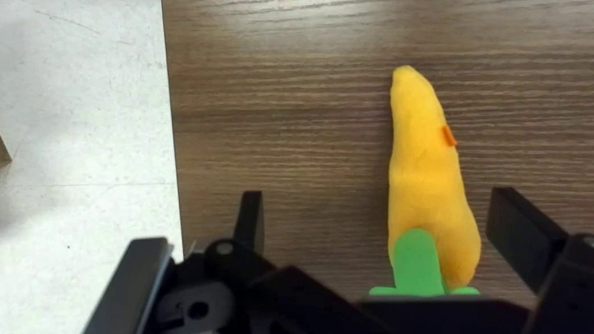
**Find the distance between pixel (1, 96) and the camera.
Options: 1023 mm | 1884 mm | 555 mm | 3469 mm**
1023 mm

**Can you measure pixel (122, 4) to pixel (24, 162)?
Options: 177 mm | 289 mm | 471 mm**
471 mm

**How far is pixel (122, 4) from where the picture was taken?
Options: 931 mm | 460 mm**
931 mm

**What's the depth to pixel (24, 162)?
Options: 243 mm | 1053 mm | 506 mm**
1053 mm

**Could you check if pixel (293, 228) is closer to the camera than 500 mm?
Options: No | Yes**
Yes

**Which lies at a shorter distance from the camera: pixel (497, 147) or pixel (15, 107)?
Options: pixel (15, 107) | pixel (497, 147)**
pixel (497, 147)

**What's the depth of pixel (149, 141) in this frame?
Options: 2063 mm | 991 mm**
991 mm

